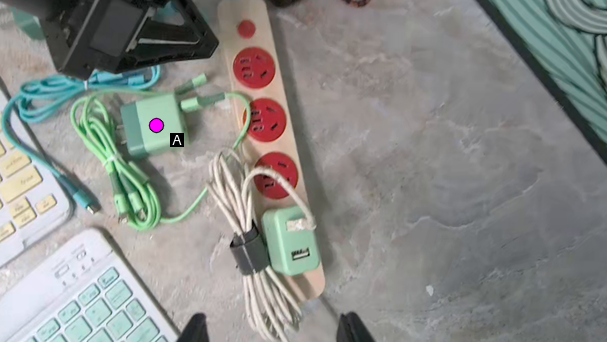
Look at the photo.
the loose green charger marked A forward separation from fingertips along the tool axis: 19 centimeters
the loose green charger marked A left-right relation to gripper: left
